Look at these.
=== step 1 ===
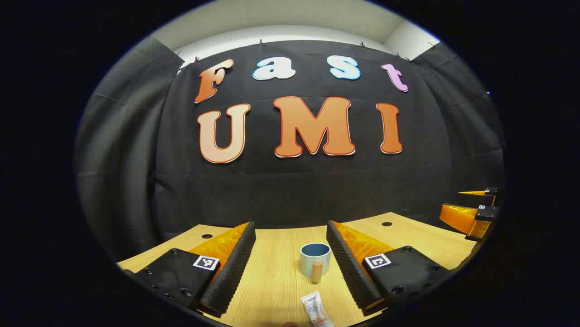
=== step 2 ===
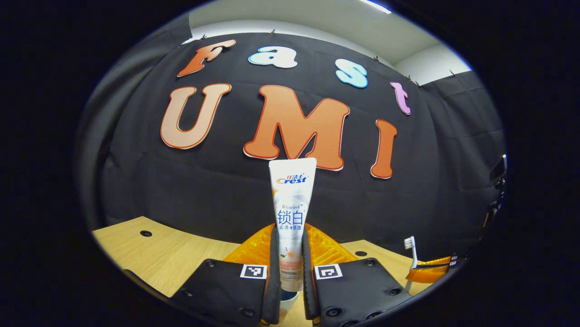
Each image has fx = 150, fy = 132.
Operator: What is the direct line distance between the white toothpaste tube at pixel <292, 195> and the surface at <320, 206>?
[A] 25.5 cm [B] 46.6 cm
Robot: B
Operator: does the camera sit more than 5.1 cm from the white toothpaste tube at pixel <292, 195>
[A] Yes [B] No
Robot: A
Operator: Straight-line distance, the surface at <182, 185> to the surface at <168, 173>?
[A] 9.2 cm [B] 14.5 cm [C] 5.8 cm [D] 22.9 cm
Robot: A
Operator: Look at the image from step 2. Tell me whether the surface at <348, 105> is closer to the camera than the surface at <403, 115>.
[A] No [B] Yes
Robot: B
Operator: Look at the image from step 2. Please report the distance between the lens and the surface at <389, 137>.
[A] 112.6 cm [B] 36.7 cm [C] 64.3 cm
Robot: C
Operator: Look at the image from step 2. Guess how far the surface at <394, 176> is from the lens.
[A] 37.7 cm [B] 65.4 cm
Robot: B
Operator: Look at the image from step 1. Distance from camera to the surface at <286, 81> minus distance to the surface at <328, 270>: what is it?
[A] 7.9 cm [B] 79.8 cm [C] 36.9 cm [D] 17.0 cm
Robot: C
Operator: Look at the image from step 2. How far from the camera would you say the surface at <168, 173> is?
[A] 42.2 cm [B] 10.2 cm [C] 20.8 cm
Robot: A
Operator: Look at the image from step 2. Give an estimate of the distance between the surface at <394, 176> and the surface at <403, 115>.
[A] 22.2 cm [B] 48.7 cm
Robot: B
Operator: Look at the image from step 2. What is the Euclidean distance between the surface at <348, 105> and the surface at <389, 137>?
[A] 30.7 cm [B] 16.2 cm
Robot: A
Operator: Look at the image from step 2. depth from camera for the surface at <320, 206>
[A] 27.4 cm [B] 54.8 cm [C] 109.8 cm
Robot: B
